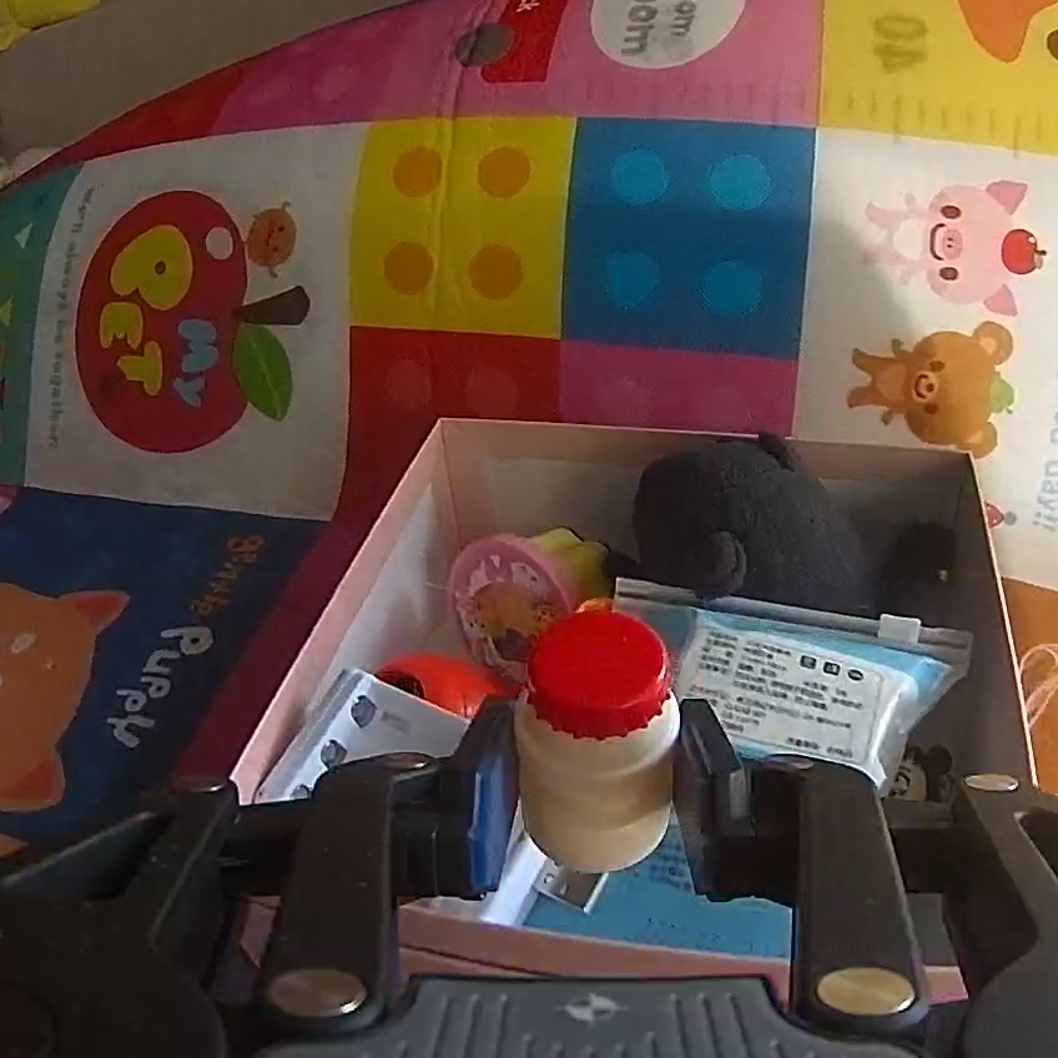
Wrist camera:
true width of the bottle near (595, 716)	2.1 centimeters.
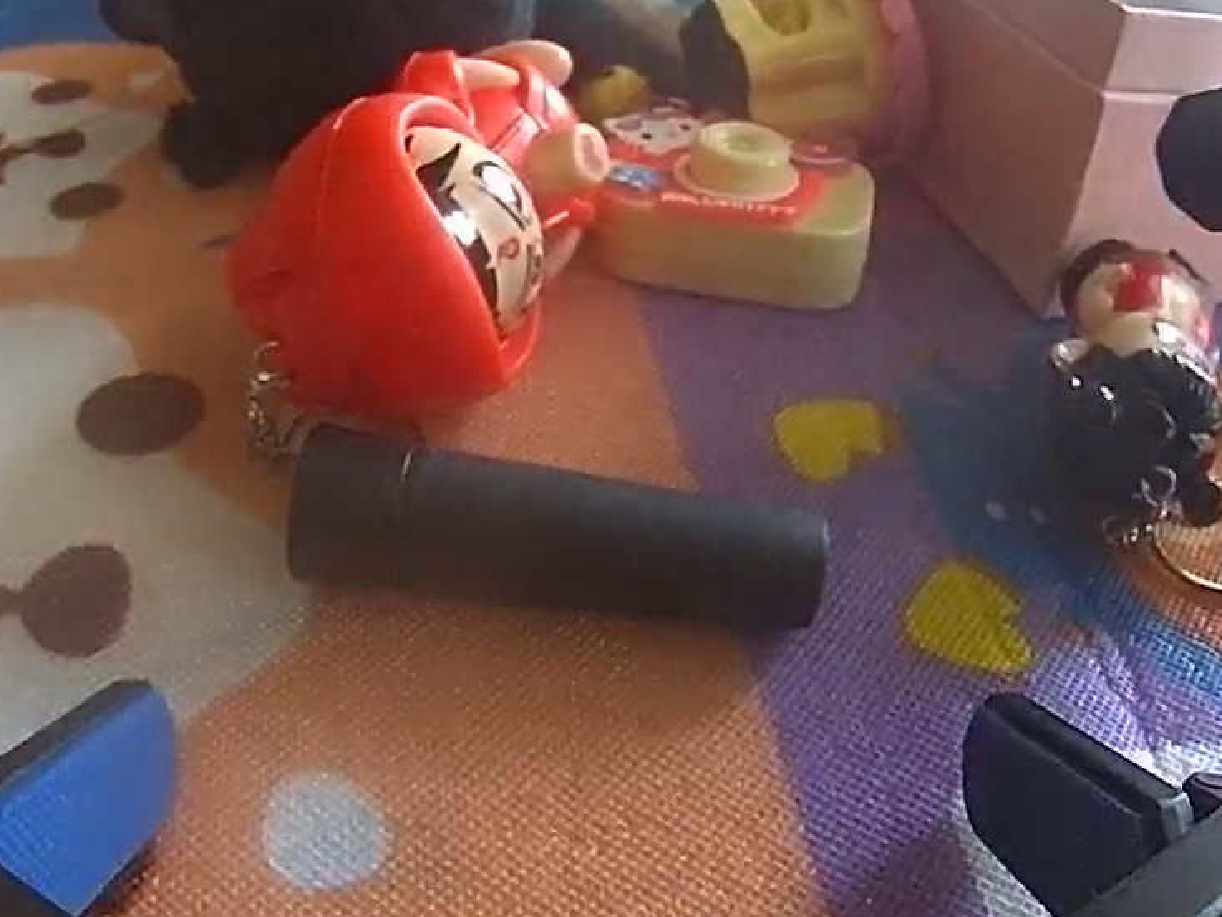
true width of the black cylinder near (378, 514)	1.9 centimeters.
